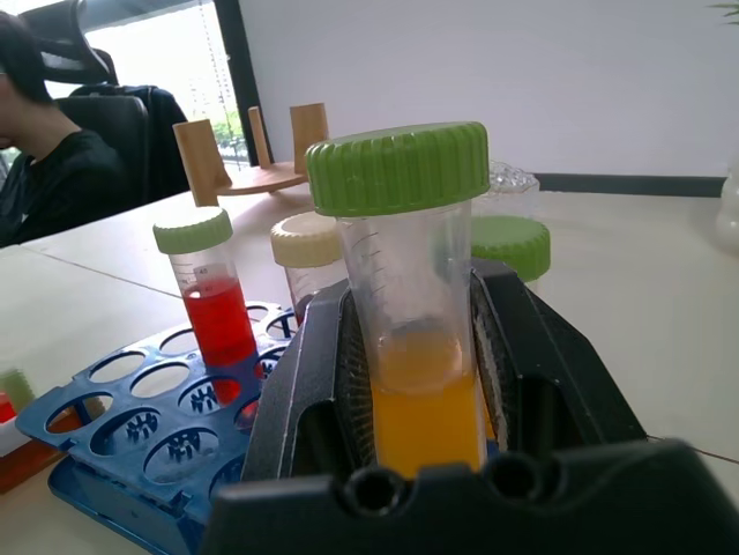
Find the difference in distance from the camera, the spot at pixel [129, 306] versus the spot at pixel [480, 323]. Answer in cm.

About 31.7 cm.

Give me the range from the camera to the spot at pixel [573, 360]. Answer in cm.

Depth: 6.7 cm.

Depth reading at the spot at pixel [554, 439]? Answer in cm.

Close to 6.7 cm.

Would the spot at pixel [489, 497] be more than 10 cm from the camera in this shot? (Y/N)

N

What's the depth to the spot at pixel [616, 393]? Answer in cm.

That's 6.5 cm.

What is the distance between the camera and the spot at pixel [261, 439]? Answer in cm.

The depth is 6.4 cm.

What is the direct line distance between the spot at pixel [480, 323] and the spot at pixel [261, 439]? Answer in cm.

About 4.4 cm apart.

